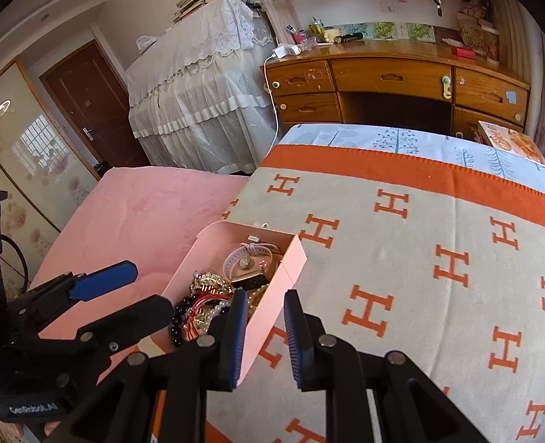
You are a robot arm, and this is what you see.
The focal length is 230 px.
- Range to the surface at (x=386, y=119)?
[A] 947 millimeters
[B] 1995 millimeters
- [A] 947 millimeters
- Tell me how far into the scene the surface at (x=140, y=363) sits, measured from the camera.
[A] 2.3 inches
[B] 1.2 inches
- [A] 2.3 inches
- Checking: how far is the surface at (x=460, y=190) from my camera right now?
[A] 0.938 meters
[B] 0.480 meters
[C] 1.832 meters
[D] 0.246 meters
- [D] 0.246 meters
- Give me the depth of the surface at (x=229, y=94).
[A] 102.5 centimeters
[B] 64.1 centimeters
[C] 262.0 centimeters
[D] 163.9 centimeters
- [A] 102.5 centimeters
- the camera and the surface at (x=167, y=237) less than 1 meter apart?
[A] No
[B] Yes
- [B] Yes
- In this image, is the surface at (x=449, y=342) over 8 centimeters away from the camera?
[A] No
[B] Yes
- [B] Yes
